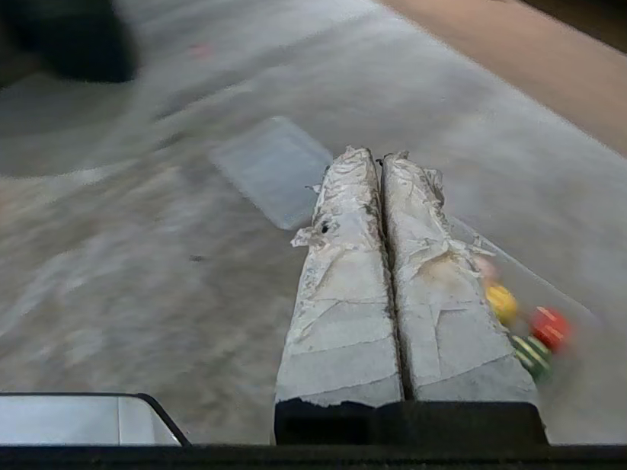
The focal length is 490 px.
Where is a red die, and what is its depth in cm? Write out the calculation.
Location: (551, 327)
Edges: (534, 315), (565, 340)
Span in the image = √((565 - 534)² + (340 - 315)²) = 40 px
Physical span ≈ 5.3 cm
Distance from the camera = focal length × physical span / span in the image = 490 × 5.3 / 40 = 64.9 cm
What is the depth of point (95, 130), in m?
1.101
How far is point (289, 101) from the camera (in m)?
1.125
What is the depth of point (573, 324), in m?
0.725
